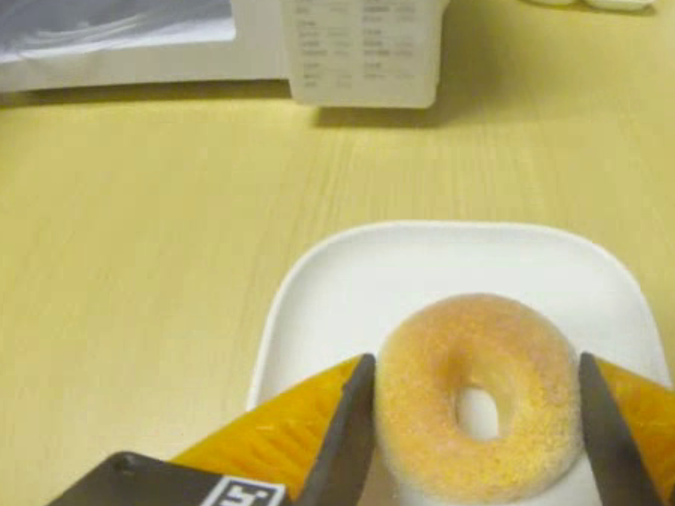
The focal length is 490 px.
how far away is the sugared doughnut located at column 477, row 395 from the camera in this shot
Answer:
142 millimeters
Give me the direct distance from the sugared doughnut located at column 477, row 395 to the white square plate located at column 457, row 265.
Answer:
67 millimeters
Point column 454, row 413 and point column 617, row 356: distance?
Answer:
69 millimeters
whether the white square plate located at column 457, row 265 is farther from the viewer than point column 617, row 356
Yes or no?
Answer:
yes
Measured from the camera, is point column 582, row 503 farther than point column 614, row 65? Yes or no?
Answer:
no
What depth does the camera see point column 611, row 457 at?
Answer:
93 millimeters
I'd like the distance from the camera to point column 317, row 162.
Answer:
246 millimeters
